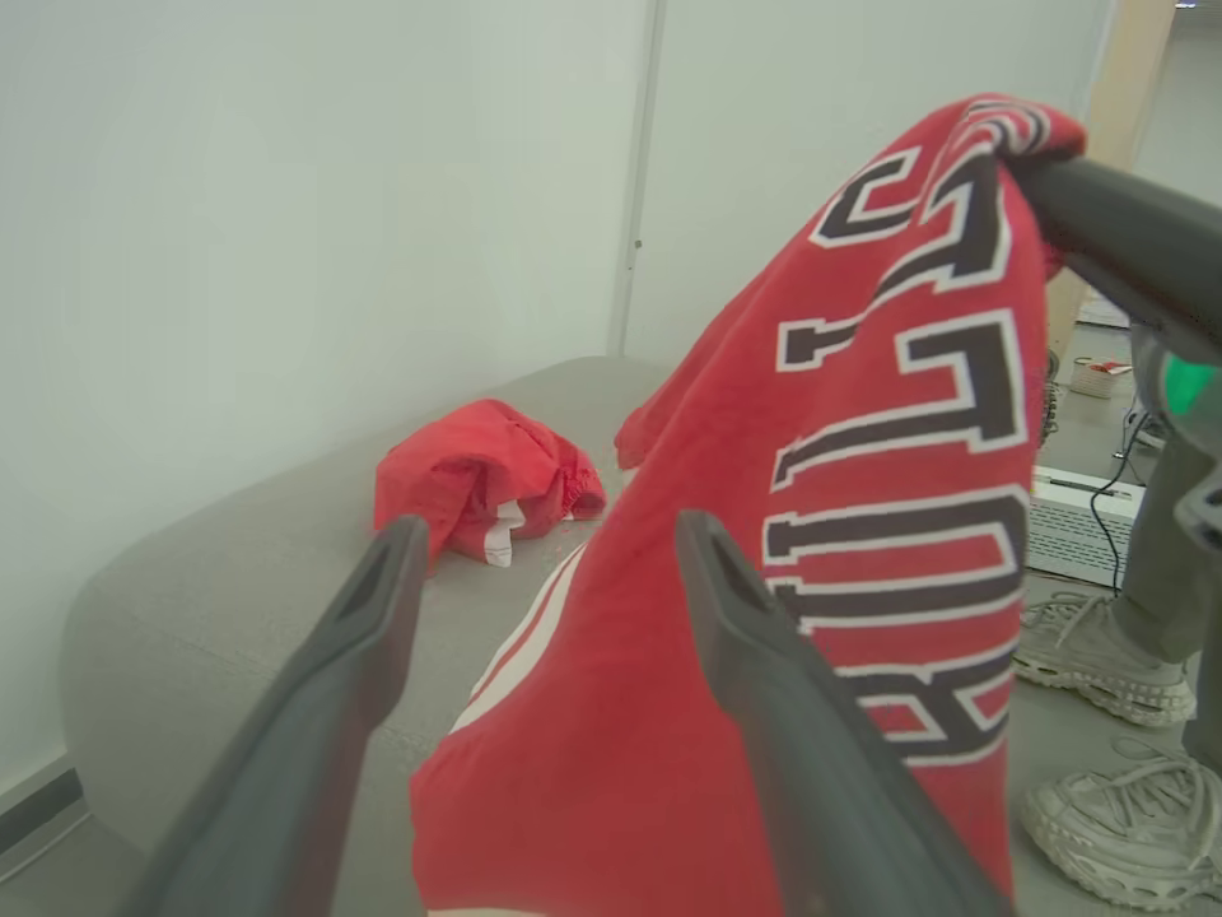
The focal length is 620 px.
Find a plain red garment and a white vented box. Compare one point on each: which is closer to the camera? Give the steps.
Plain red garment: at (485, 473), depth ≈ 45.6 cm
White vented box: at (1067, 539), depth ≈ 116.2 cm
Comparison: 45.6 < 116.2
Answer: plain red garment
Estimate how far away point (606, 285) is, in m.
1.665
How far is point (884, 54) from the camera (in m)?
1.223
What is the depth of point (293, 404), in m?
0.821
